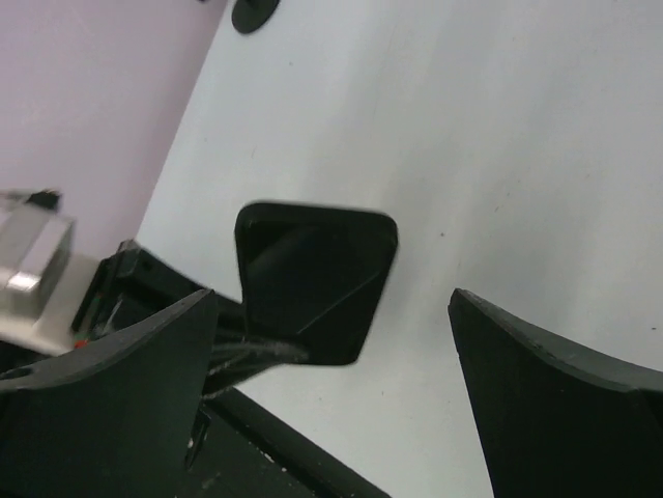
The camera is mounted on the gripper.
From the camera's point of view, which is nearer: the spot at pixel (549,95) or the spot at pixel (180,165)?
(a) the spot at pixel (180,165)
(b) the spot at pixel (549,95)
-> b
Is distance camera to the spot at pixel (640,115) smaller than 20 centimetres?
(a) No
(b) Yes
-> a
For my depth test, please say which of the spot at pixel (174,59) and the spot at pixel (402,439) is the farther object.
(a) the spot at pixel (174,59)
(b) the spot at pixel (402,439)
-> a
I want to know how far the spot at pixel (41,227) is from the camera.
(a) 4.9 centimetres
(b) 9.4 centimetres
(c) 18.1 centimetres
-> c
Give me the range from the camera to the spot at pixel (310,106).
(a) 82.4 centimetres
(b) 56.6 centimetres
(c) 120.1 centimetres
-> b
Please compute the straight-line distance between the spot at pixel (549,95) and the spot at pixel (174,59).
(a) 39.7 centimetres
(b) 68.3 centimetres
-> b
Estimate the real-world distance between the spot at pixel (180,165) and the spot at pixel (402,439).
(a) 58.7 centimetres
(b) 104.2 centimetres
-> a
